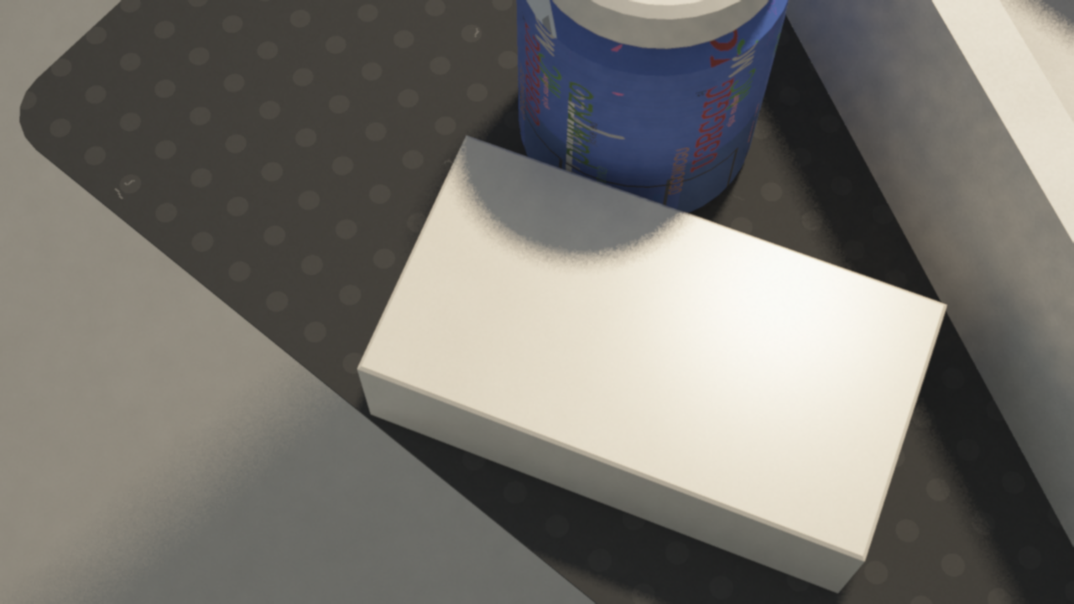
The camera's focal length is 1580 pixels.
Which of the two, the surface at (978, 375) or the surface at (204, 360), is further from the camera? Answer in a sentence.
Of the pair the surface at (978, 375) and the surface at (204, 360), the one farther out is the surface at (204, 360).
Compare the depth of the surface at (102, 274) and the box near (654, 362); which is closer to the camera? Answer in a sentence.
In the depth comparison of the surface at (102, 274) and the box near (654, 362), the closer one is the box near (654, 362).
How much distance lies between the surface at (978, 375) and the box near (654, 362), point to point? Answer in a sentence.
The segment joining the surface at (978, 375) and the box near (654, 362) has a length of 3.5 inches.
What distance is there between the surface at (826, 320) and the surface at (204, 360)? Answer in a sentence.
The distance from the surface at (826, 320) to the surface at (204, 360) is 41.0 inches.
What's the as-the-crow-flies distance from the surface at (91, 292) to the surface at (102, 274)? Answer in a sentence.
Taking depth into account, the surface at (91, 292) and the surface at (102, 274) are 0.7 inches apart.
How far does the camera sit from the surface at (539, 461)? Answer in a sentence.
The distance from the camera to the surface at (539, 461) is 14.4 inches.
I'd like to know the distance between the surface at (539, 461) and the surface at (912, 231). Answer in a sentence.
The vector from the surface at (539, 461) to the surface at (912, 231) has a length of 4.5 inches.
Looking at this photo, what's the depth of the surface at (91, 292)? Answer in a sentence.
The surface at (91, 292) appears at a camera distance of 53.6 inches.
